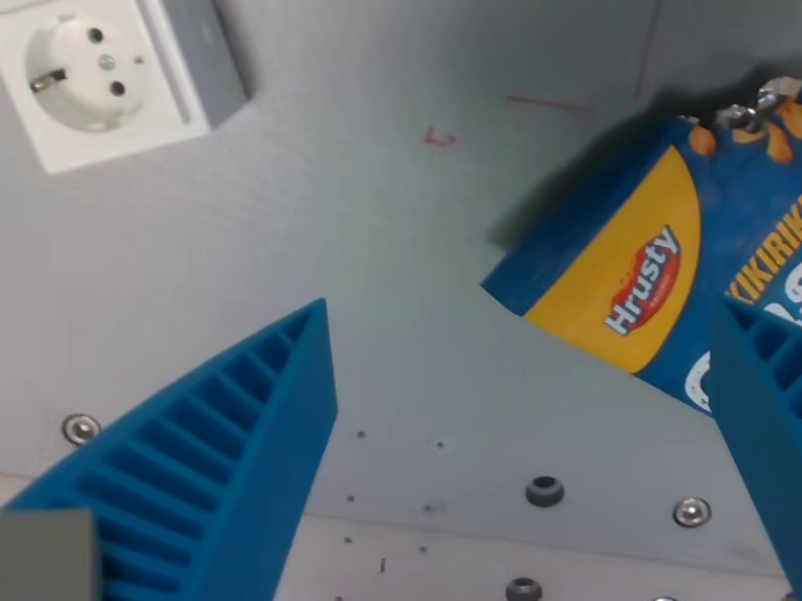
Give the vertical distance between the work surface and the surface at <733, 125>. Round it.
1 in
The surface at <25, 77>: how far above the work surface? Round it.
2 in
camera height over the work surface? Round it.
14 in
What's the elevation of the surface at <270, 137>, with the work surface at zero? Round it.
0 in
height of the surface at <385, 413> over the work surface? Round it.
0 in
